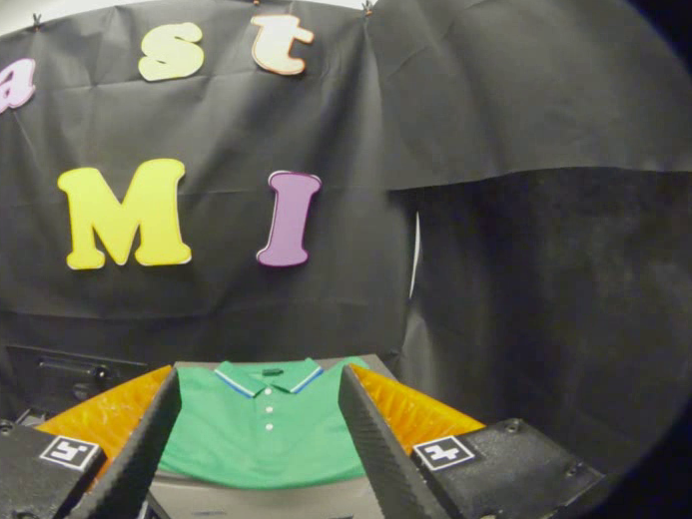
is there a green polo shirt here yes
point 270,424 or point 445,82 nearer to camera point 270,424
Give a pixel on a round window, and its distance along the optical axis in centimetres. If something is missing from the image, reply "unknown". unknown
Give me the direct distance from point 358,149 to point 267,117. 27.5 cm
